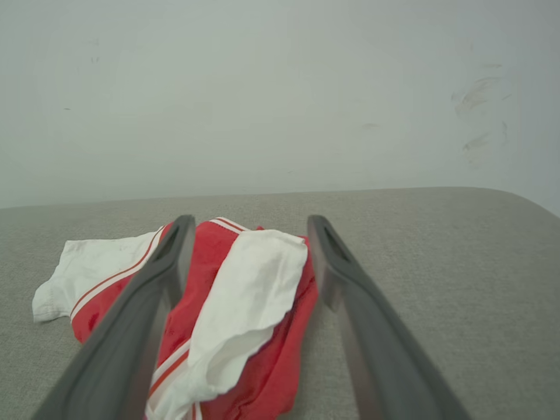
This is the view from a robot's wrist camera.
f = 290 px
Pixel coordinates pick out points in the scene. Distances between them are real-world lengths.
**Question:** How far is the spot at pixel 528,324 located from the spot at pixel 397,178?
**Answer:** 44.0 cm.

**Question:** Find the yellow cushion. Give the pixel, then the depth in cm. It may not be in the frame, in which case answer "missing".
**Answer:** missing

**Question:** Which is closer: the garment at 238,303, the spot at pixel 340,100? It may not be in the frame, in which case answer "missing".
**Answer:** The garment at 238,303.

